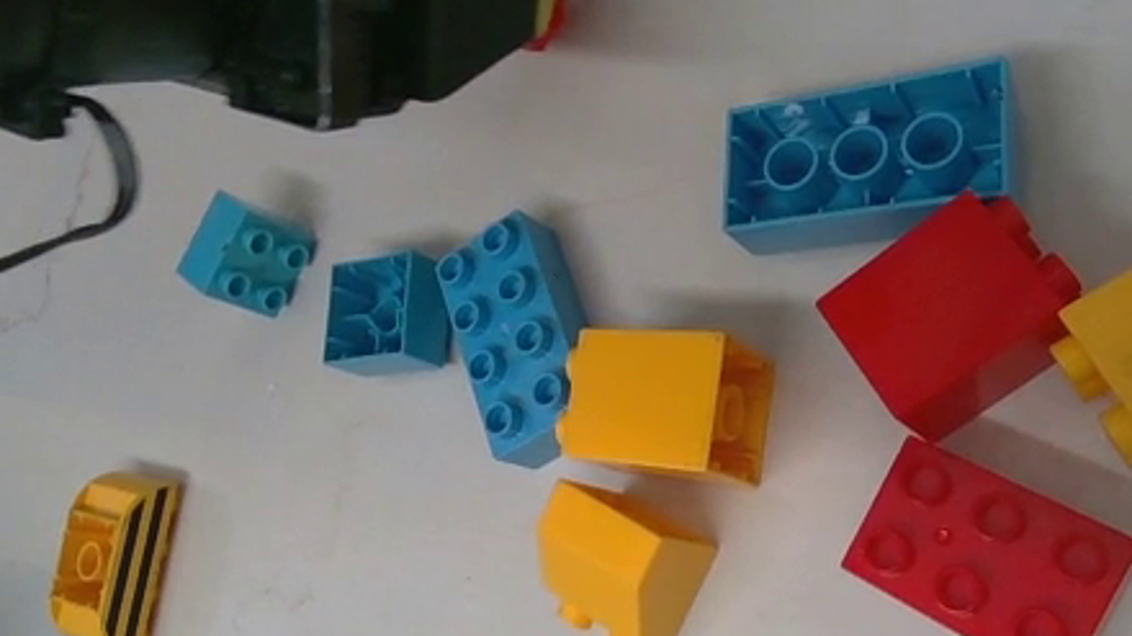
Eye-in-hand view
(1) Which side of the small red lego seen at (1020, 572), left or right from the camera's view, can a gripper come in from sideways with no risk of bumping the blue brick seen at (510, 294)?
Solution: Right
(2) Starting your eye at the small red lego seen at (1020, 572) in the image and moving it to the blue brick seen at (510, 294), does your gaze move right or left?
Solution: Left
